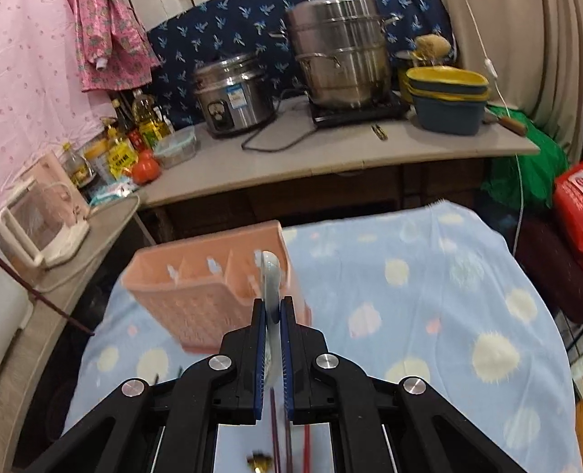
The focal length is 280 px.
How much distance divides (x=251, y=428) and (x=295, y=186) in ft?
1.983

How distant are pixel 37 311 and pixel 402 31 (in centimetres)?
135.9

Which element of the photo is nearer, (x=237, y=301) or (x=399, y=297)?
(x=237, y=301)

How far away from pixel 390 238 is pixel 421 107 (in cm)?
41.1

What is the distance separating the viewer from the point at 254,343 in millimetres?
86

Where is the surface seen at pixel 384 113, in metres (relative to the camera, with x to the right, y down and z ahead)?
(0.262, -0.341, 0.698)

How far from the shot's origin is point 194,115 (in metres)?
1.154

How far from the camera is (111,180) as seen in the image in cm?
83.3

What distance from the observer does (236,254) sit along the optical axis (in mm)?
308

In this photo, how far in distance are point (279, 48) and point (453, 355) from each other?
3.606ft

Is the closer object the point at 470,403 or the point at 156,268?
the point at 470,403

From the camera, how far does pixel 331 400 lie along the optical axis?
0.219 ft

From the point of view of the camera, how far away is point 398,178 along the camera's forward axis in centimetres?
73.2

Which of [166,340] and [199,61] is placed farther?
[199,61]

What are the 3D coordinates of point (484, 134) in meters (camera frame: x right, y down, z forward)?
(0.505, -0.264, 0.569)

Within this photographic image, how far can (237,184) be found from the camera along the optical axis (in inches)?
25.13

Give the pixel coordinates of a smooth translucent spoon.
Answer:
[271, 278]

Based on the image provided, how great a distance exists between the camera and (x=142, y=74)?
89.2 cm
